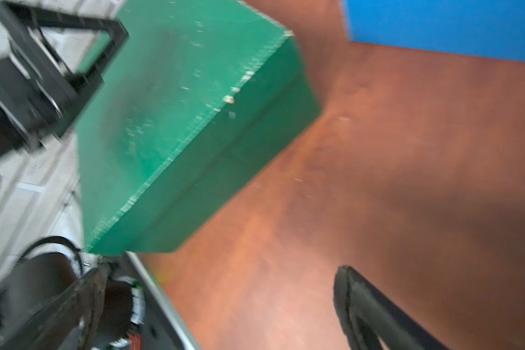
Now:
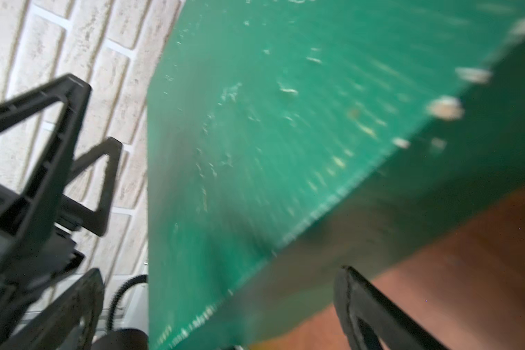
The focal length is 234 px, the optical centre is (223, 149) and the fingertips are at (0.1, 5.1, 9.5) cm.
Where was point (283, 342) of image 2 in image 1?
[176, 257]
